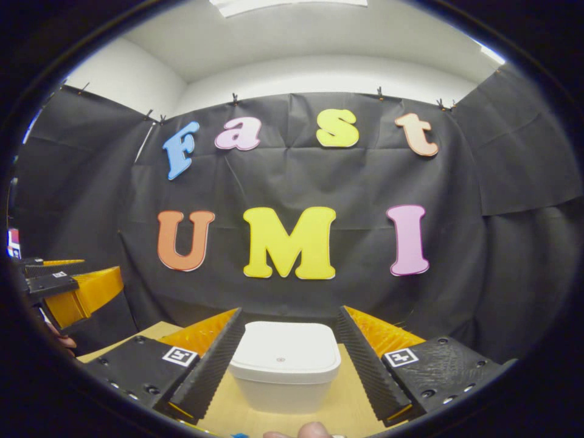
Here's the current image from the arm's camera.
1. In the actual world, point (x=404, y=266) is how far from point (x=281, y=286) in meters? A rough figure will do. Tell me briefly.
Roughly 0.46 m.
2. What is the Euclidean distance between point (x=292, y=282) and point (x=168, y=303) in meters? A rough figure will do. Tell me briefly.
Straight line: 0.59 m.
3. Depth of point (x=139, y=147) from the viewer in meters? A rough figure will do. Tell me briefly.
Roughly 0.78 m.
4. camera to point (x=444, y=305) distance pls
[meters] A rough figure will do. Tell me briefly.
Looks like 0.55 m.
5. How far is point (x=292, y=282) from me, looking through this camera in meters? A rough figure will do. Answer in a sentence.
Its depth is about 0.67 m.
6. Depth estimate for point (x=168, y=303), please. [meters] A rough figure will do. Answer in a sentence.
That's 0.67 m.
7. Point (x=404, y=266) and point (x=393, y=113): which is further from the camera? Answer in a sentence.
Point (x=393, y=113) lies farther out.
